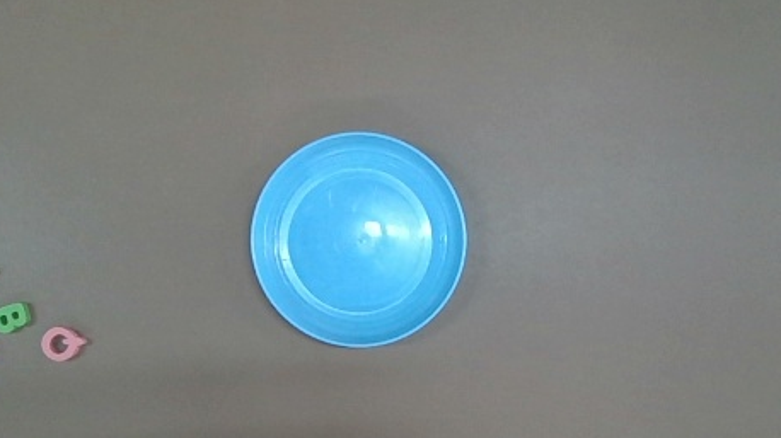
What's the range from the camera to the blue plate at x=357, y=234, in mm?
625
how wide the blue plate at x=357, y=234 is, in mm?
199
